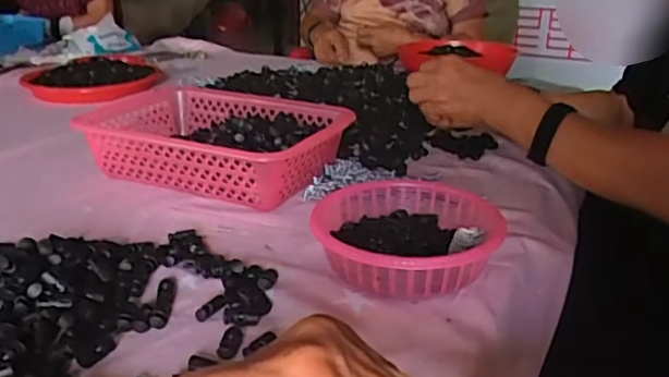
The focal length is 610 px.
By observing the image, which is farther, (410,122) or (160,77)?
(160,77)

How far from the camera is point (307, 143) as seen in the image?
643 mm

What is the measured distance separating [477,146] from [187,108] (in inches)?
15.82

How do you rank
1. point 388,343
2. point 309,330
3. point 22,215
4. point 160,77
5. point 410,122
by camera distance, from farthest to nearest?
point 160,77, point 410,122, point 22,215, point 388,343, point 309,330

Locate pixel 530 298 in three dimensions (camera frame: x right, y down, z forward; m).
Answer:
(0.182, 0.102, 0.572)

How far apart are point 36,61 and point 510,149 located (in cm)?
103.6

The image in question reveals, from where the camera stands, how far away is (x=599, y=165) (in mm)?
631

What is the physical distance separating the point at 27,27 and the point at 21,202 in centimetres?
101.8

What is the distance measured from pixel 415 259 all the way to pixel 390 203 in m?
0.20

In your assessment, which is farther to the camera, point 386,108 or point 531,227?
point 386,108

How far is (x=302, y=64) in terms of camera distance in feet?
4.44

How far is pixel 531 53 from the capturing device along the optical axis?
2099 millimetres

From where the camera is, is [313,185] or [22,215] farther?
[313,185]

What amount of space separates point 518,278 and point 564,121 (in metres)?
0.20

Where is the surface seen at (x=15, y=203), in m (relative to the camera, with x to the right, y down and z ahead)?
(-0.333, 0.015, 0.643)

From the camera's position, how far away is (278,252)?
0.58 m

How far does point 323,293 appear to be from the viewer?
1.676ft

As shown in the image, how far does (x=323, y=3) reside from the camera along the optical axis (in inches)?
56.76

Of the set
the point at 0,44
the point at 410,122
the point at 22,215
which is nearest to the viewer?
the point at 22,215

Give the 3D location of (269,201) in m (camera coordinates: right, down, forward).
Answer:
(-0.069, 0.013, 0.651)

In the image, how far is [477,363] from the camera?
43.8cm

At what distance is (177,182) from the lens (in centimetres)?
69.2

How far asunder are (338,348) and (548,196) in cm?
53.8
